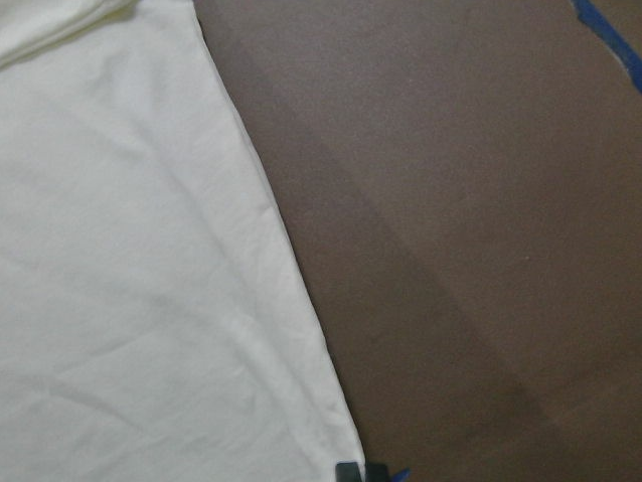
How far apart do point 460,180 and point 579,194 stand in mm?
51

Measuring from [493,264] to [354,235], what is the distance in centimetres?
6.3

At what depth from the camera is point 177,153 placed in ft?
0.808

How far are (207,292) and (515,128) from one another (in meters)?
0.166

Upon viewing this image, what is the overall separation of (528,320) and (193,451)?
0.160 metres

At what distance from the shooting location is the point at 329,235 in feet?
0.731

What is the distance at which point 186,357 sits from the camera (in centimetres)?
22.2

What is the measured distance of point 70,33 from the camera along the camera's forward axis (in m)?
0.279

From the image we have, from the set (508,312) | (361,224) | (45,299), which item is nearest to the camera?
(508,312)

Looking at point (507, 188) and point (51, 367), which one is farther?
point (51, 367)

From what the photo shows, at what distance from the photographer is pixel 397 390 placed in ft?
0.661

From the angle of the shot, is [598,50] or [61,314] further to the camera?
[61,314]

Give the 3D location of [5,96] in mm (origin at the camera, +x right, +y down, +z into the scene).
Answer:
(-190, -87, 279)

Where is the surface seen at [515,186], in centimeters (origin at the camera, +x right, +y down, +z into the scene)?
(8.8, -2.5, 21.1)

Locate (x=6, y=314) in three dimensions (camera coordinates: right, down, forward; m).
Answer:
(-0.167, 0.039, 0.247)

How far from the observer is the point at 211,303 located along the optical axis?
0.740 ft

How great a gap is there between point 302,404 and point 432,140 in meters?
0.136

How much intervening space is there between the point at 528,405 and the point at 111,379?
19.1cm

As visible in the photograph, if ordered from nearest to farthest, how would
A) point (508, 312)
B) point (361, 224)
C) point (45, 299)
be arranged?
point (508, 312)
point (361, 224)
point (45, 299)

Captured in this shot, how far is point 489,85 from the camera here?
224 mm

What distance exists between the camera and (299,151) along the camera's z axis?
23.6 cm

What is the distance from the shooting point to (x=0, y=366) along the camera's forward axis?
0.240m

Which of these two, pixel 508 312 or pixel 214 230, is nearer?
pixel 508 312
